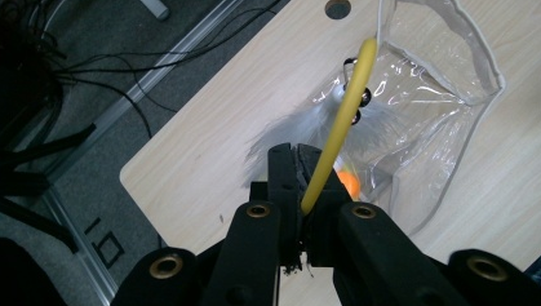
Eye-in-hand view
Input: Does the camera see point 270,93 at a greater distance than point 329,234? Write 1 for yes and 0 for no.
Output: 1
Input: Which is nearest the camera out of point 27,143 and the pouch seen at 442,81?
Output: The pouch seen at 442,81.
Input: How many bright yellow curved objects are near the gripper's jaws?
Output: There is one bright yellow curved object.
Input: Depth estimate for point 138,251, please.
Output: 1.214 m.
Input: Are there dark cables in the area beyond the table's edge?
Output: Yes, several dark cables are there.
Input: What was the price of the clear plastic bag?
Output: Can't tell from the photo.
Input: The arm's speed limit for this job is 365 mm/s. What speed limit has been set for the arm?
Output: The arm's speed limit is 365 mm/s.
